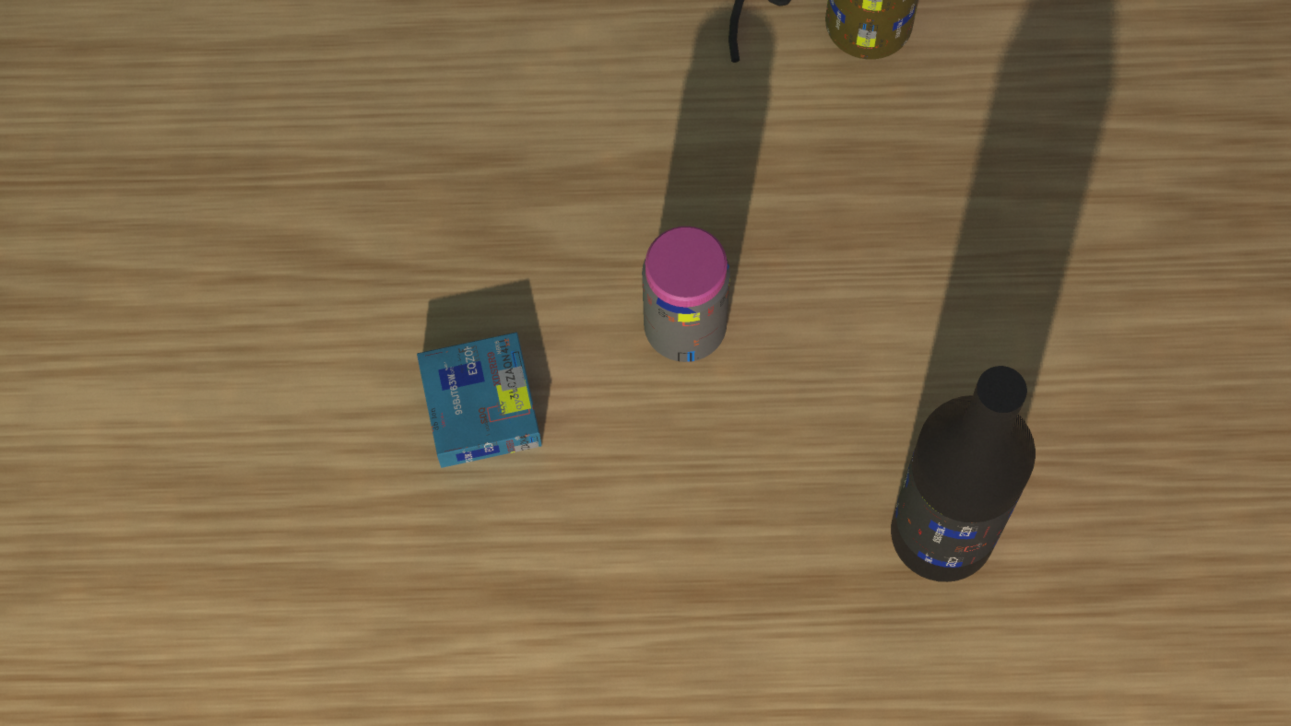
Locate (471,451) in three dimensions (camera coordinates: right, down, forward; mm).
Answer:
(-127, 65, 1571)

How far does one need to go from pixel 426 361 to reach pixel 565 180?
192 millimetres

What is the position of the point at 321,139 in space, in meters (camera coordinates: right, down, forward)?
(-0.254, -0.175, 1.687)

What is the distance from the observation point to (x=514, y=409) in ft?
5.160

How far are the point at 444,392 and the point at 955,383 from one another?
0.380m

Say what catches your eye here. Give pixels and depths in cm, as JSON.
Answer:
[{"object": "jar", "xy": [685, 294], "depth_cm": 150.6}]

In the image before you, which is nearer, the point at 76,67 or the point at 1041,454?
the point at 1041,454

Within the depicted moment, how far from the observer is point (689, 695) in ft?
5.011

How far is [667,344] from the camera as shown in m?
1.585

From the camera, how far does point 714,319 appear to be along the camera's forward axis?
1.551m

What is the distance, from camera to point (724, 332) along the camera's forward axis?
160.6 centimetres

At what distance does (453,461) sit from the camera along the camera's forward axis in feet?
5.185

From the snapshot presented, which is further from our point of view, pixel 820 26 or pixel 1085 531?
pixel 820 26

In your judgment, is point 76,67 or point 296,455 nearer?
point 296,455

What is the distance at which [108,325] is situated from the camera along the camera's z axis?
163.3 cm

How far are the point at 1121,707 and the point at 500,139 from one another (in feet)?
2.084

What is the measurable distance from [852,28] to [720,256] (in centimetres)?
25.8

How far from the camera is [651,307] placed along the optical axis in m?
1.541
